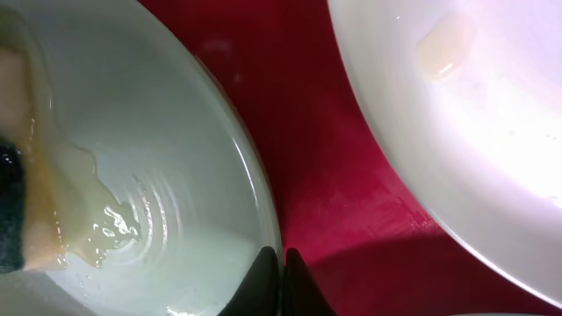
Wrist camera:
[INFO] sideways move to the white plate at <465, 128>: Right by 4.6 centimeters
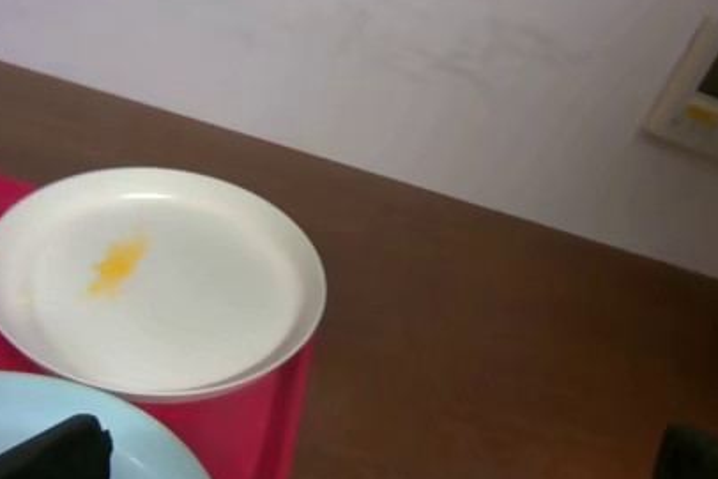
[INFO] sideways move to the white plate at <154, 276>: Left by 13.7 centimeters
